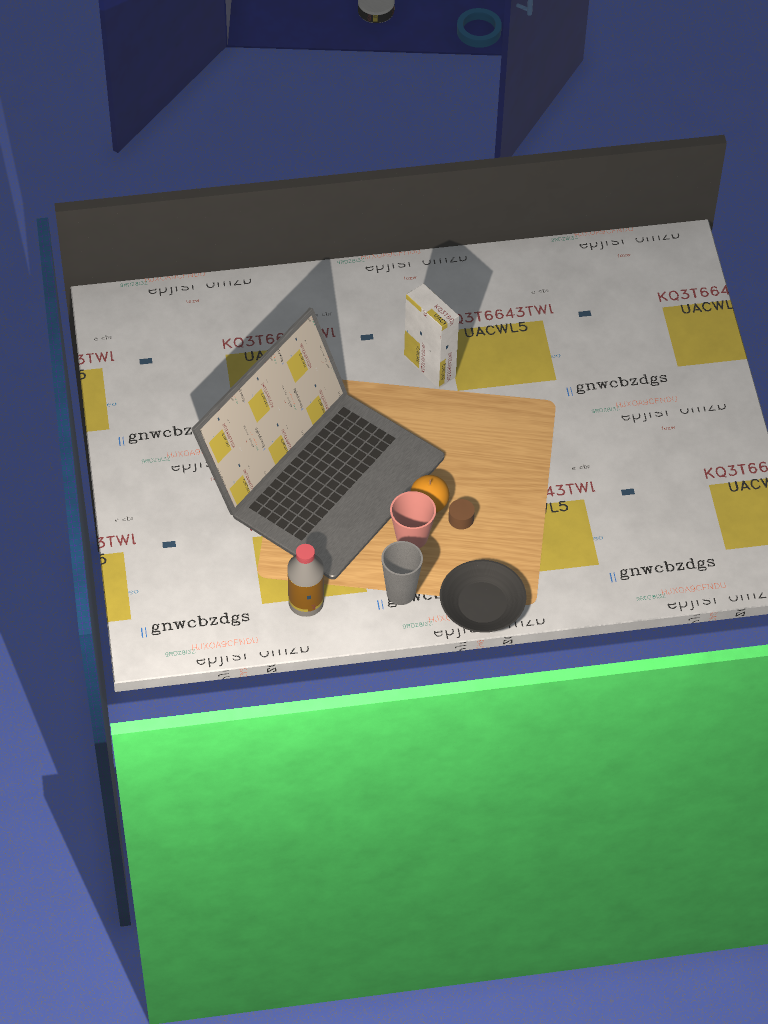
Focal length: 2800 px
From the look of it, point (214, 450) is 4.6 m from the camera.
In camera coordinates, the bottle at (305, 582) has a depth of 4.5 m.
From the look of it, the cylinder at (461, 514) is 4.7 m from the camera.
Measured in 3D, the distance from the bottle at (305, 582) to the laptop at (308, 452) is 0.3 m.
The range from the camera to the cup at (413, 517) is 4.7 m.
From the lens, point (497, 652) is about 5.5 m away.
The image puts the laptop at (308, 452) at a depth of 4.7 m.
